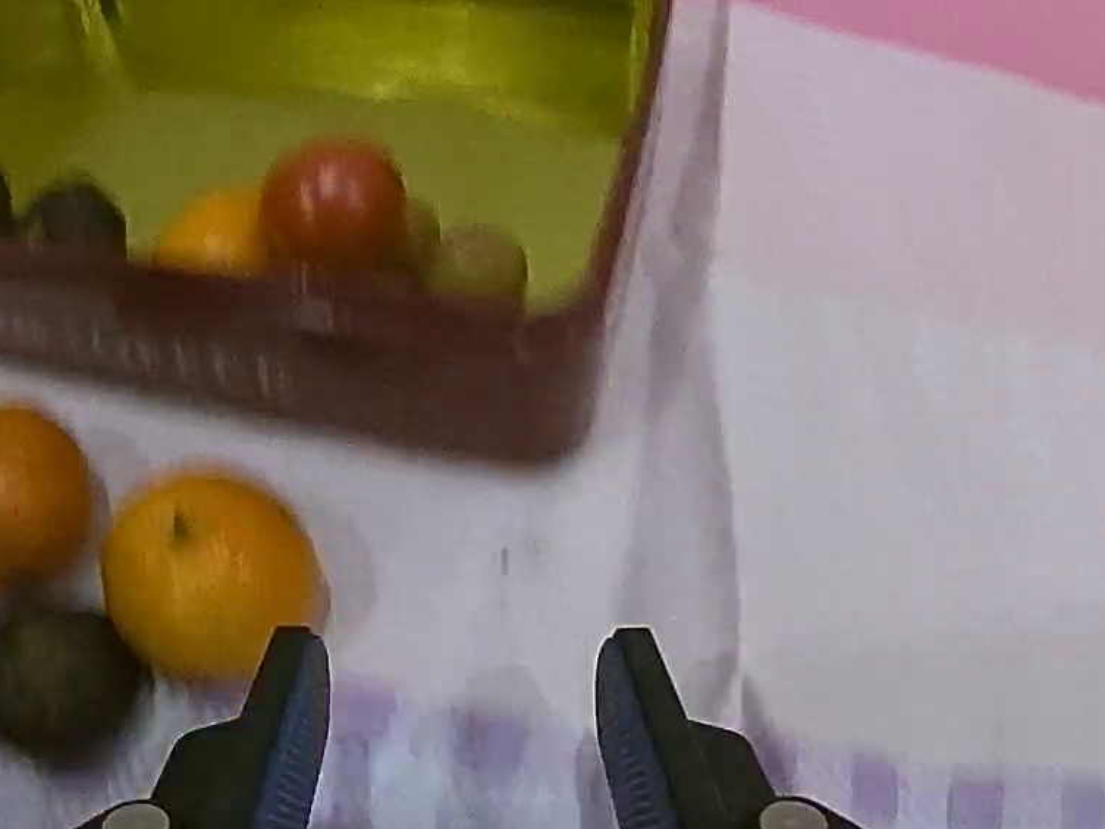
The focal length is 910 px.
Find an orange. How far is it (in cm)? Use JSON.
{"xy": [200, 567], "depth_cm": 15.3}
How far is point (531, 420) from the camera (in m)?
0.179
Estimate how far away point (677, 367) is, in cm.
20.6
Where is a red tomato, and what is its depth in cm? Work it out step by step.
Location: (338, 195)
Edge pixels: (260, 204), (407, 204)
Span in the image = 407 - 260 = 147 px
Physical span: about 3.1 cm
Distance from the camera = focal length * physical span / span in the image = 910 * 3.1 / 147 = 19.2 cm
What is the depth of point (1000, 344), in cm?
20.5
